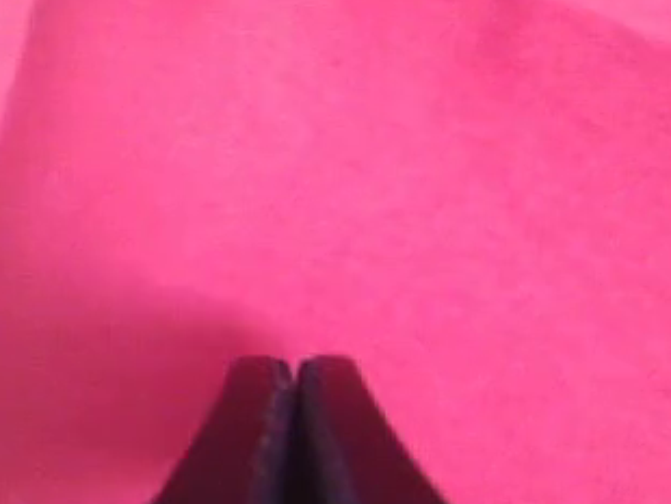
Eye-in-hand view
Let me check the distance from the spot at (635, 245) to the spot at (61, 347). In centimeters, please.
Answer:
Looks like 7.2 centimeters.
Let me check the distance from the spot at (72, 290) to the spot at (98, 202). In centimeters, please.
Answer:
Looks like 1.2 centimeters.
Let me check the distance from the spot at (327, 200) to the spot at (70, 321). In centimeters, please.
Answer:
Looks like 3.8 centimeters.
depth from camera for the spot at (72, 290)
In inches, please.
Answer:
The depth is 5.4 inches.
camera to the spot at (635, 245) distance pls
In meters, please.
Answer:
Maybe 0.124 meters.
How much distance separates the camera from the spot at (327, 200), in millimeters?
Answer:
I'd say 129 millimeters.
